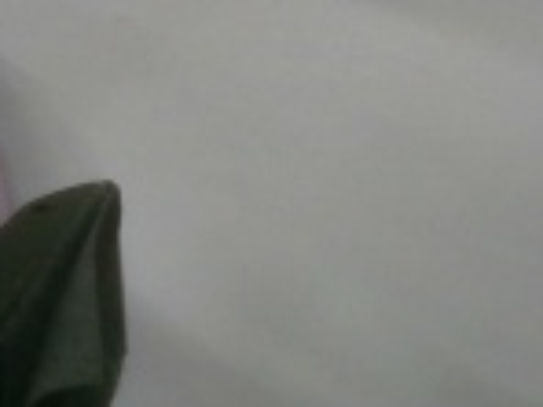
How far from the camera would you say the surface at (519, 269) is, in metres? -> The depth of the surface at (519, 269) is 0.146 m.
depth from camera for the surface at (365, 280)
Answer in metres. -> In camera coordinates, the surface at (365, 280) has a depth of 0.148 m.
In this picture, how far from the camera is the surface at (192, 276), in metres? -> The camera sees the surface at (192, 276) at a depth of 0.152 m.
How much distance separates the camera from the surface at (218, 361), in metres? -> Seen from the camera, the surface at (218, 361) lies at a depth of 0.142 m.
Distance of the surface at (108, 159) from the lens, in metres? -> From the lens, the surface at (108, 159) is about 0.171 m away.
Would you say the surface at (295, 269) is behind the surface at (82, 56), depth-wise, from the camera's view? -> no
